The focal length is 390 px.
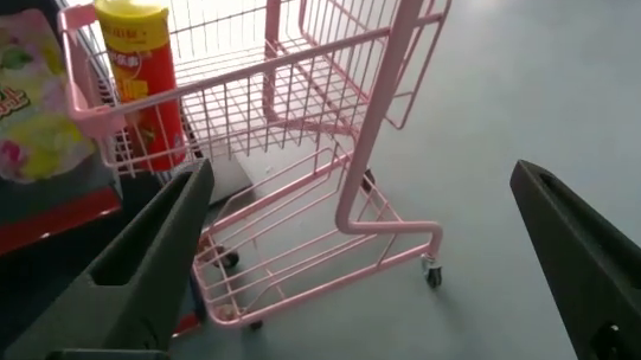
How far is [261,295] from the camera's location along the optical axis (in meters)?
1.03

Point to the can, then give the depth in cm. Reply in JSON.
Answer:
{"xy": [140, 74], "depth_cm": 41.5}

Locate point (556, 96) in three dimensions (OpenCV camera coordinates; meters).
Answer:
(0.978, -0.346, 1.584)

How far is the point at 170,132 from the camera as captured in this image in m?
0.48

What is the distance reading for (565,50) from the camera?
181.0cm

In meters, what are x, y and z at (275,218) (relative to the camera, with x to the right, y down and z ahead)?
(-0.138, 0.120, 1.205)

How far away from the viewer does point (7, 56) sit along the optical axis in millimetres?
573

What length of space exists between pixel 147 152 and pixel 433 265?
30.52 inches

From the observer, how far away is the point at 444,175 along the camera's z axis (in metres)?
1.31

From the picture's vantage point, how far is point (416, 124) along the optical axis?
148.7 centimetres

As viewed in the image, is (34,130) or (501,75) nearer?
(34,130)

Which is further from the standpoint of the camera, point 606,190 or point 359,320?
point 606,190

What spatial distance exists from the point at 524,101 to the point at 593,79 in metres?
0.38

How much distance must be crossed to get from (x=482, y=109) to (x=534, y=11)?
0.97 m

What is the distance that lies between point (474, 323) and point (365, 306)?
27.9 cm

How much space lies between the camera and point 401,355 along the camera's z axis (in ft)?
3.05

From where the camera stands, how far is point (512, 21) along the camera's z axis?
6.545 feet

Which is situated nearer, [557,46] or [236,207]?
[236,207]
